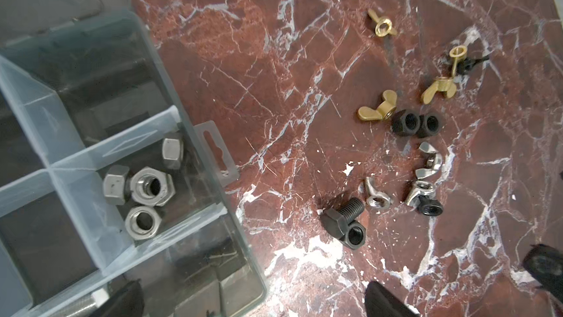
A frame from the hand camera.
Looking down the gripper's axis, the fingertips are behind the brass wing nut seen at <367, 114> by 160 millimetres.
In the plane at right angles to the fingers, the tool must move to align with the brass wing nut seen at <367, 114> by 115 millimetres to the right and 35 millimetres up.
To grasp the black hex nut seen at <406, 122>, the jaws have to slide right.
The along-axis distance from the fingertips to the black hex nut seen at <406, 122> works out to 171 millimetres.
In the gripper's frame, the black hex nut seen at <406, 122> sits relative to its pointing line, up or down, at 24 millimetres up.
